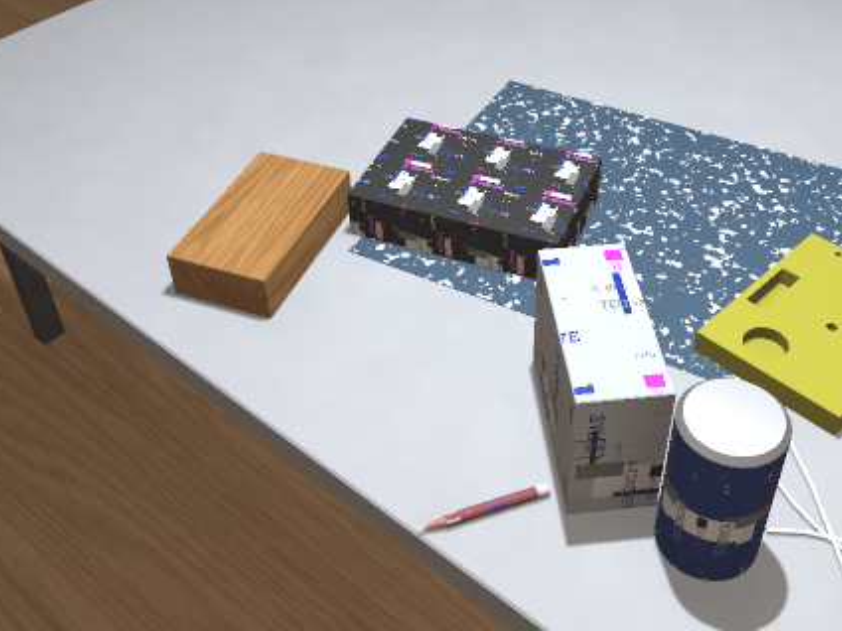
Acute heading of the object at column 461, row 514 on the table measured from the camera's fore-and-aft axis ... 74°
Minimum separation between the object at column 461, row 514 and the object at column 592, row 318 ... 8 mm
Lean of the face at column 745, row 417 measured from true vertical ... 90°
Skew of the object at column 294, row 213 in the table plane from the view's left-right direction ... 67°
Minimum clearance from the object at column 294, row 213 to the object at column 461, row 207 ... 15 mm
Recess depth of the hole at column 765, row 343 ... 12 mm
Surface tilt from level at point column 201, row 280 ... 90°
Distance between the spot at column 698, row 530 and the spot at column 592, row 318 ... 145 mm
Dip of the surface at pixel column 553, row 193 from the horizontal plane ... 0°
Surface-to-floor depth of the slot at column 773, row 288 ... 16 mm
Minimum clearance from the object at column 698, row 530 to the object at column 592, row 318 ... 5 mm
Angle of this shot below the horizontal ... 44°
